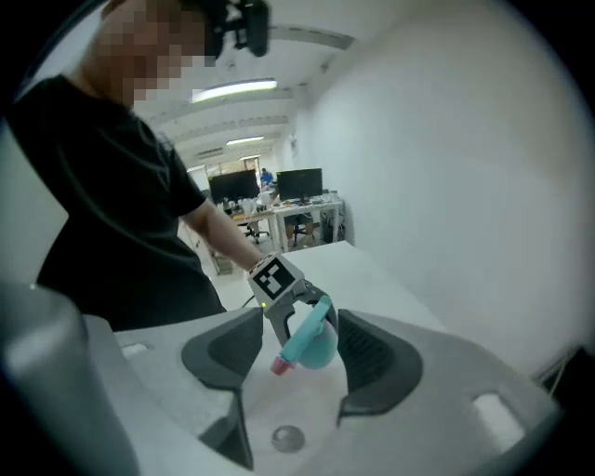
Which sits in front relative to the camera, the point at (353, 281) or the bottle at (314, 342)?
The bottle at (314, 342).

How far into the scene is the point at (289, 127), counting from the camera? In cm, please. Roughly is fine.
284cm.

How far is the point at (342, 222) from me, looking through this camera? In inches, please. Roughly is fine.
79in.

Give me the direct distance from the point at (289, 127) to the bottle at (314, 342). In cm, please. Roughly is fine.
387cm.

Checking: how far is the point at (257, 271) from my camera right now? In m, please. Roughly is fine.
0.23m.

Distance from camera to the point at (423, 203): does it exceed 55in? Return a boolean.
False

